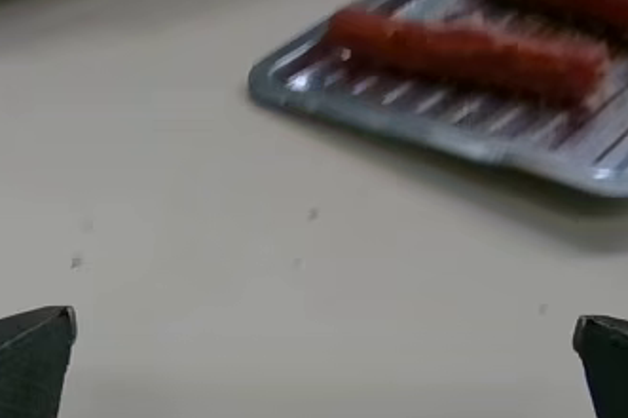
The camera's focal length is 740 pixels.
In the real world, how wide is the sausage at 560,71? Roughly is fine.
18mm
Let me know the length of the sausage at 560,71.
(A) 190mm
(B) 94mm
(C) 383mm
(B)
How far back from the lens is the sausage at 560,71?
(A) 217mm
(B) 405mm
(A)
